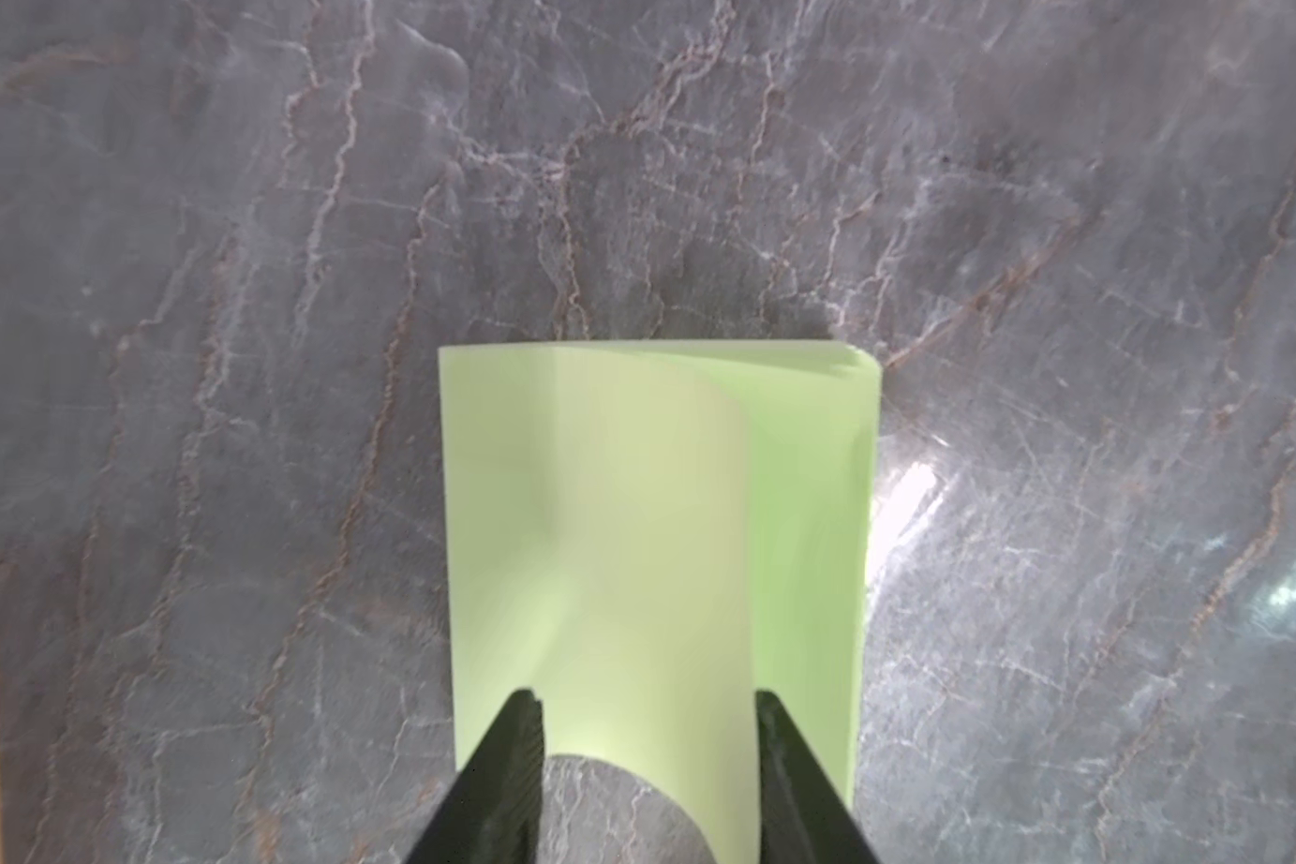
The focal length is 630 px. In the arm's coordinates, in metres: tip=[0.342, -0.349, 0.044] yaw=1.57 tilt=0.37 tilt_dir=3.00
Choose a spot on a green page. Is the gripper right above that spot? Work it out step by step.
Green page: pixel (616, 546)
Where the gripper would land: (626, 625)
Error right in the picture ≈ -0.002 m
Error up in the picture ≈ 0.016 m
Picture right, in the arm's axes = (cos(yaw), sin(yaw)) = (cos(1.57), sin(1.57)) = (0.001, 1.000)
Picture up, in the arm's axes = (-sin(yaw), cos(yaw)) = (-1.000, 0.001)
Move = error right × picture right + error up × picture up = -0.002 × (0.001, 1.000) + 0.016 × (-1.000, 0.001) = (-0.016, -0.002) m
Target = tip + move = (0.342, -0.349) + (-0.016, -0.002) = (0.326, -0.351) m
Distance to move = √((-0.016)² + (-0.002)²) = 0.016 m
Lined up (within 0.02 m)? 0.016 < 0.02, so yes
